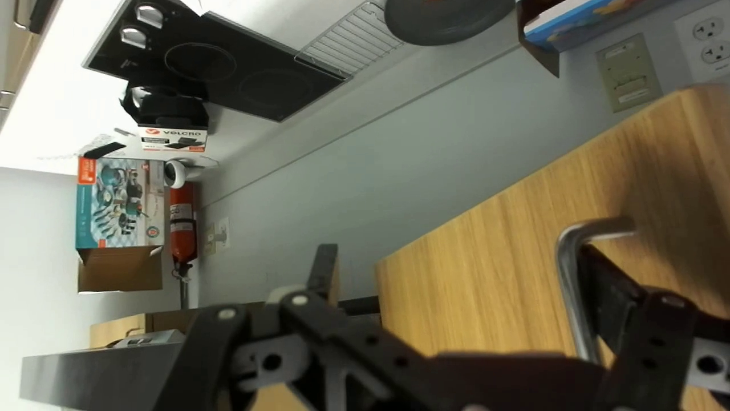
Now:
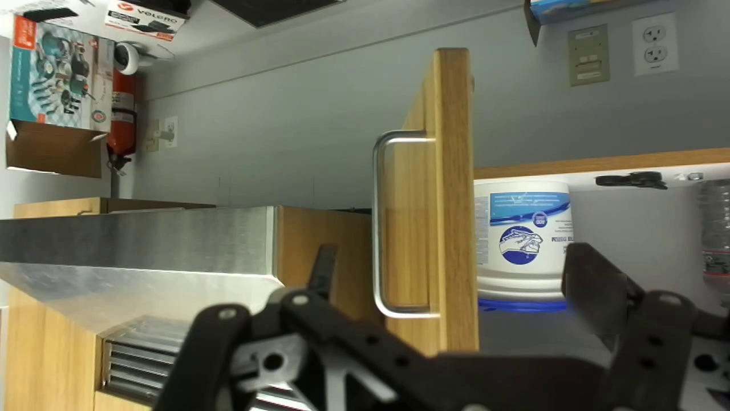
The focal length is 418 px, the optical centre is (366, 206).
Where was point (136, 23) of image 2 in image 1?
[167, 142]
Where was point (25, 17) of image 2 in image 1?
[86, 157]
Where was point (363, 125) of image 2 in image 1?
[391, 198]
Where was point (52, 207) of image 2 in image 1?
[113, 326]
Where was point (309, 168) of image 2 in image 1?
[346, 252]
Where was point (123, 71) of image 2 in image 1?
[172, 185]
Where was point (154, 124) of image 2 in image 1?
[210, 228]
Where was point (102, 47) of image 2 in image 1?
[153, 168]
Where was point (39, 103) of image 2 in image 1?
[100, 230]
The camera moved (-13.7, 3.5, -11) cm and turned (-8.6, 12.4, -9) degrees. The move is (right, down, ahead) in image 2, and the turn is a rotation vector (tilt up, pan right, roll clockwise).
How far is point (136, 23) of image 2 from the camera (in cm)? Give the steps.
In image 1: (167, 142)
Lens distortion: small
With the camera's turn undone = (167, 142) rotated by (8.6, -12.4, 9) degrees = (50, 17)
Parallax in x = 50 - 136 = -86 px
Pixels from centre = 50 - 366 = -316 px
Depth = (focal length × move right - pixels from centre × move ahead) / parallax = (418 × (-13.7) - (-316) × (-11)) / (-86) = (-5726.6 - 3476) / (-86) = -9202.6 / (-86) = 107.0 cm
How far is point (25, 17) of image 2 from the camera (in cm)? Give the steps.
In image 1: (86, 157)
Lens distortion: small
With the camera's turn undone = (86, 157) rotated by (8.6, -12.4, 9) degrees = (-66, 12)
Parallax in x = -66 - 25 = -91 px
Pixels from centre = -66 - 366 = -432 px
Depth = (focal length × move right - pixels from centre × move ahead) / parallax = (418 × (-13.7) - (-432) × (-11)) / (-91) = (-5726.6 - 4752) / (-91) = -10478.6 / (-91) = 115.1 cm
